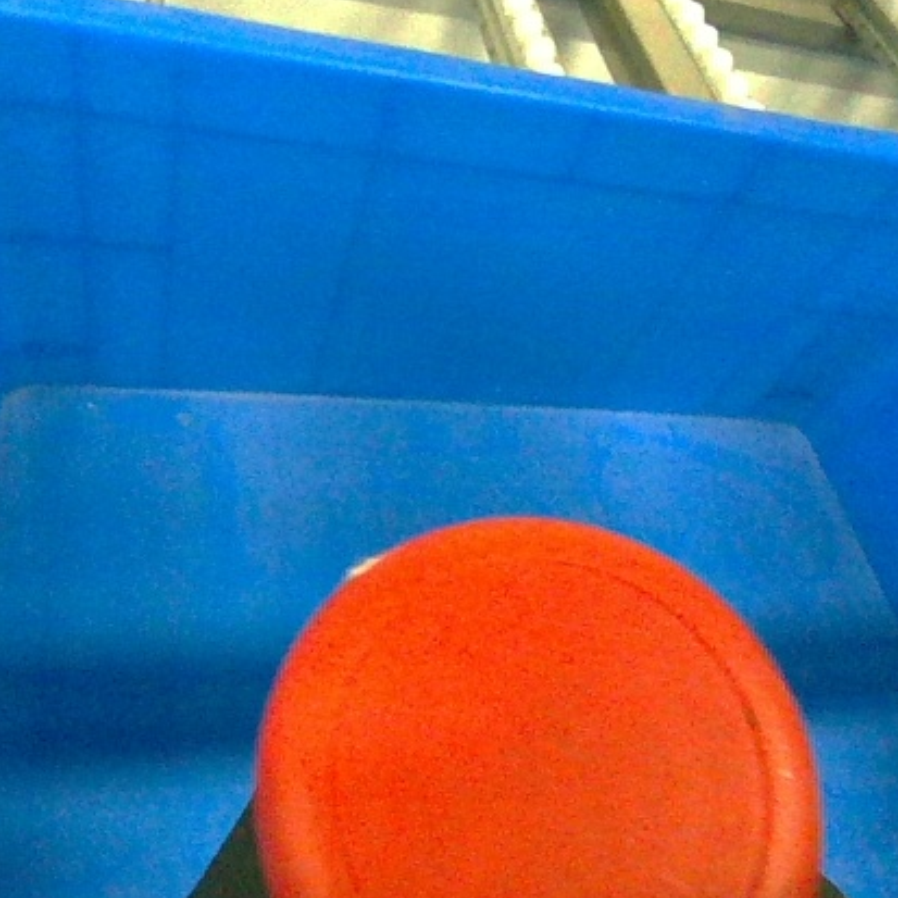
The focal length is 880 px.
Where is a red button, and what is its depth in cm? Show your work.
Pixel: (538, 768)
Opposite edges: (257, 767), (816, 767)
Apparent span = 816 − 257 = 559 px
Physical span ≈ 4.1 cm
Distance = focal length × physical span ÷ apparent span = 880 × 4.1 ÷ 559 = 6.5 cm
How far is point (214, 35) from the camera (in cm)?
24.4
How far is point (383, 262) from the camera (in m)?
0.319
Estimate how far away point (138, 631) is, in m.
0.318
